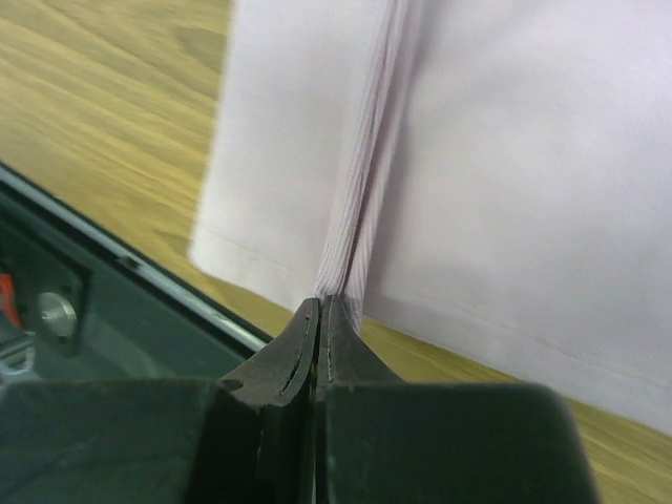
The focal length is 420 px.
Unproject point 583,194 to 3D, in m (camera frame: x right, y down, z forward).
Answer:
(0.077, -0.019, 0.129)

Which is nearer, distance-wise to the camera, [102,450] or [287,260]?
[102,450]

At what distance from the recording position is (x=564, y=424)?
0.104 feet

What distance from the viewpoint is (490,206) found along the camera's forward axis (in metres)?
0.141

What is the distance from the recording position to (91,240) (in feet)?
0.801

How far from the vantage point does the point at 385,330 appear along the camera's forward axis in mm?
173

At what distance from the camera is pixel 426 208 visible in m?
0.150

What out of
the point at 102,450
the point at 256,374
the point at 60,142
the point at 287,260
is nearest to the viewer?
the point at 102,450

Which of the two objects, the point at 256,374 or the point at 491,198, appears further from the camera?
the point at 491,198

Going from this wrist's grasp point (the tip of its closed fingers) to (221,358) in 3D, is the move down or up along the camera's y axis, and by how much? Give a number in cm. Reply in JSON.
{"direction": "down", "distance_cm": 3.5}

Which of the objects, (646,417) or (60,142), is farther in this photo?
(60,142)

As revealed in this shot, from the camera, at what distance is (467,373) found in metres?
0.163

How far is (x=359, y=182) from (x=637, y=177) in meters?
0.087

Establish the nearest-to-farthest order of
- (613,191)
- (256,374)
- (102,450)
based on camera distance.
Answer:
(102,450), (256,374), (613,191)

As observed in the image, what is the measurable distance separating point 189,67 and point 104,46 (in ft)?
0.172

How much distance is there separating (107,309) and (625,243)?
0.262 meters

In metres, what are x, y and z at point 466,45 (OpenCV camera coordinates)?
(0.041, -0.067, 0.131)

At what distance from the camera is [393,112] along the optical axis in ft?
0.477

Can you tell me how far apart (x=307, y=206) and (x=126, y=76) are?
11.0 cm

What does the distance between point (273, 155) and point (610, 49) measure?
11.9 cm

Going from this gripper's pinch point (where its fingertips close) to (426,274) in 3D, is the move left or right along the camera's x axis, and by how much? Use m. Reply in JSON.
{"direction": "right", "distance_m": 0.039}

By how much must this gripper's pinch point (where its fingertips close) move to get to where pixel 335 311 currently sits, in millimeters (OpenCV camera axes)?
(4, -2, -22)

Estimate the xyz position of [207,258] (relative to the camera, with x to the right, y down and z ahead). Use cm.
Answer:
(-6.4, 0.2, 20.3)

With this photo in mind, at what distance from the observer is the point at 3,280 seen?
0.894ft

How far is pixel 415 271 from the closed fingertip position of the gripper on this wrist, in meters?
0.038

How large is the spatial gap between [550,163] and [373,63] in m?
0.068

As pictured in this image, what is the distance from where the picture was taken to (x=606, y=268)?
0.430 ft
